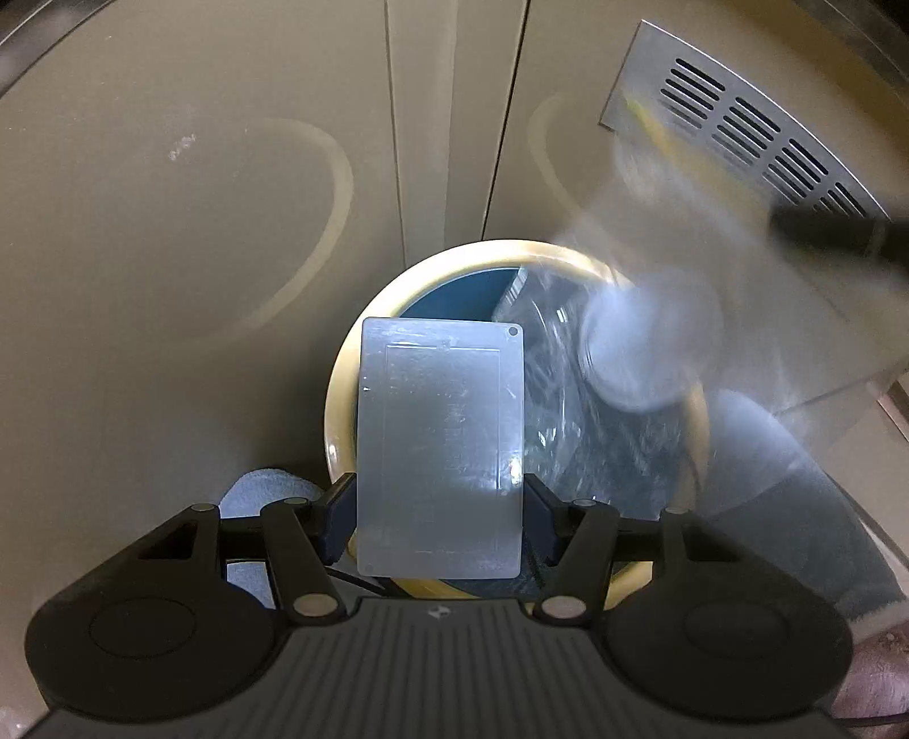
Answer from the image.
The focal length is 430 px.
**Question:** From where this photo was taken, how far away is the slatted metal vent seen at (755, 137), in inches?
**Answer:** 5.9 inches.

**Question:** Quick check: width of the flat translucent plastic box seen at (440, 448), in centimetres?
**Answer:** 5.6 centimetres.

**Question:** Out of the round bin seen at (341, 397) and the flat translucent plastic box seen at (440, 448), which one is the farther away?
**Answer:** The round bin.

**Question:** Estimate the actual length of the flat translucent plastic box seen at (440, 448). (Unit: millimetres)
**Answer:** 89 millimetres.

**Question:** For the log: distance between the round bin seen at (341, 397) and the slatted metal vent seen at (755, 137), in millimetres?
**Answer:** 298 millimetres.

